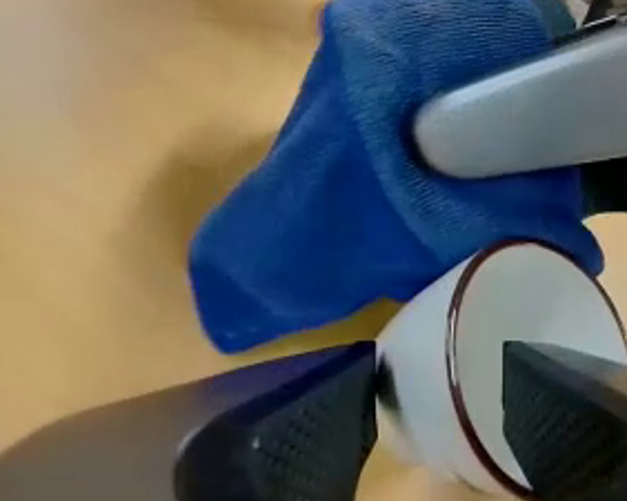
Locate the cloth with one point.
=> x=387, y=150
